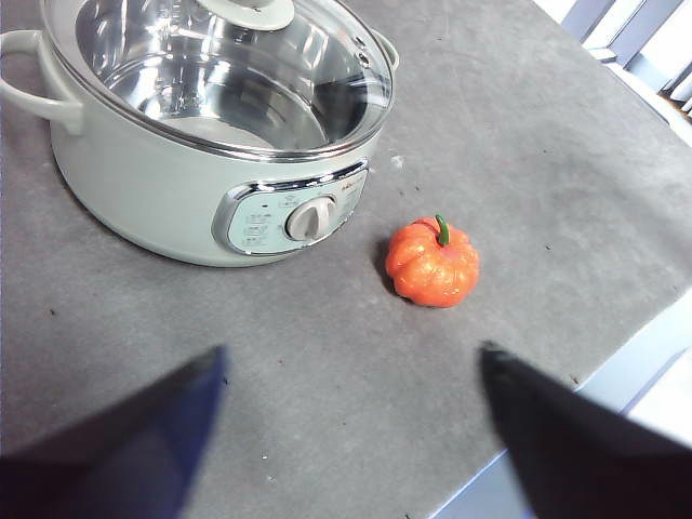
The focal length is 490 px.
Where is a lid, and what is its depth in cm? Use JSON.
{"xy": [301, 91], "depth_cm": 45.9}
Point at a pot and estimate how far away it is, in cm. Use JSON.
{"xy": [224, 116], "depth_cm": 48.8}
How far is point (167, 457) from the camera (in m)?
0.10
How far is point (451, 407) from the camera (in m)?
0.40
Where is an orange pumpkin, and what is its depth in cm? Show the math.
Location: (434, 262)
Edge pixels: (412, 222), (453, 305)
Size in pixels = √((453 − 412)² + (305 − 222)²) = 93 px
True size ≈ 8.3 cm
Distance = focal length × true size ÷ size in pixels = 490 × 8.3 ÷ 93 = 43.7 cm
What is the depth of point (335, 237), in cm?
46.4
